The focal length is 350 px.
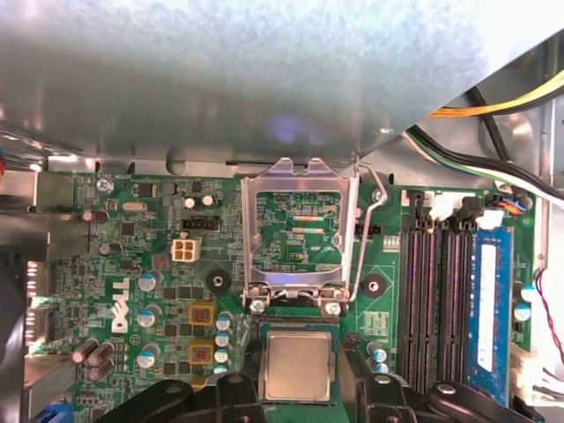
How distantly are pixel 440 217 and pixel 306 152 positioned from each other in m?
0.067

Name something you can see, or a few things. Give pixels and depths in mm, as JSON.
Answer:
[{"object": "green motherboard", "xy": [133, 265], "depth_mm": 166}, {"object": "blue memory stick", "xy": [489, 300], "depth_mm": 149}, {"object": "cpu", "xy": [299, 365], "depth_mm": 158}]

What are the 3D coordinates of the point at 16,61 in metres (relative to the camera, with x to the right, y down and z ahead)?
(-0.048, -0.028, 0.063)

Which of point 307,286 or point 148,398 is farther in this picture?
point 307,286

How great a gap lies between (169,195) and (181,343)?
0.071m

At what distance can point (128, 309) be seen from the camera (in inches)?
6.55

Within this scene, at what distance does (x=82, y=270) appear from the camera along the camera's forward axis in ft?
0.543

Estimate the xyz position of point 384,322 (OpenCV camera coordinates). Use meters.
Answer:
(0.051, 0.052, 0.170)

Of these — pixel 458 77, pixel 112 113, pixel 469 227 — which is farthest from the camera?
pixel 469 227

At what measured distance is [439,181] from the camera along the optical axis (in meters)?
0.180

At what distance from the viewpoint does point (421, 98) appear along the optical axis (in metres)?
0.073

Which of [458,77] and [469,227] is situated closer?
[458,77]

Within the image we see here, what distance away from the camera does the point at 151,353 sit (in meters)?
0.159

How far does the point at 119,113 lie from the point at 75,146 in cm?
7.0

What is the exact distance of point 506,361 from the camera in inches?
5.43

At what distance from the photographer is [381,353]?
0.530ft

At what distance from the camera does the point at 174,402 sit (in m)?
0.095

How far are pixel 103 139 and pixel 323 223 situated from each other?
0.101 metres
